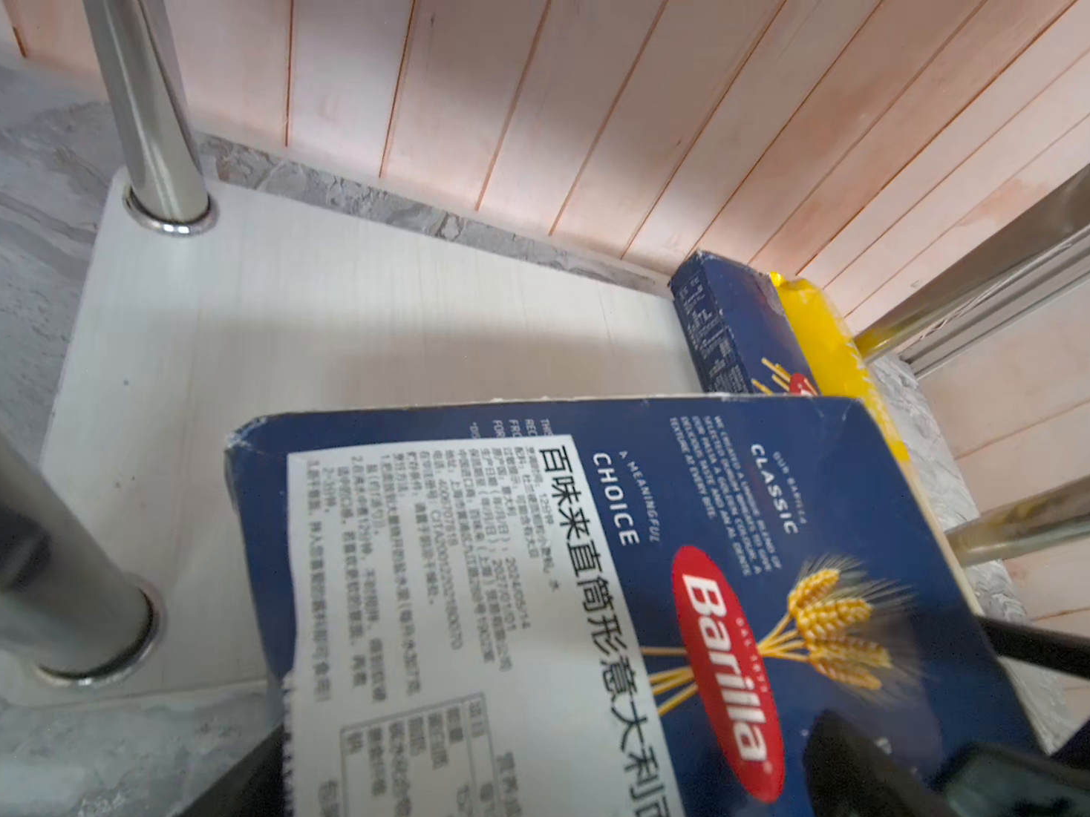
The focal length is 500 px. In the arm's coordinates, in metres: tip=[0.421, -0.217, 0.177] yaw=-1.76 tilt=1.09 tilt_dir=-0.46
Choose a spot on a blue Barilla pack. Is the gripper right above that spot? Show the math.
Blue Barilla pack: at (572, 601)
Where the gripper would land: (563, 737)
Error right in the image: about -0.004 m
Error up in the image: about 0.021 m
Image right, in the arm's axes = (cos(yaw), sin(yaw)) = (cos(-1.76), sin(-1.76)) = (-0.188, -0.982)
Image up, in the arm's axes = (-sin(yaw), cos(yaw)) = (0.982, -0.188)
Move = error right * image right + error up * image up = -0.004 * (-0.188, -0.982) + 0.021 * (0.982, -0.188) = (0.021, 0.000) m
New position = tip + move = (0.421, -0.217) + (0.021, 0.000) = (0.442, -0.217) m
Length of the move = sqrt(0.021^2 + 0.000^2) = 0.021 m
Lined up (within 0.02 m)? 0.021 >= 0.02, so no
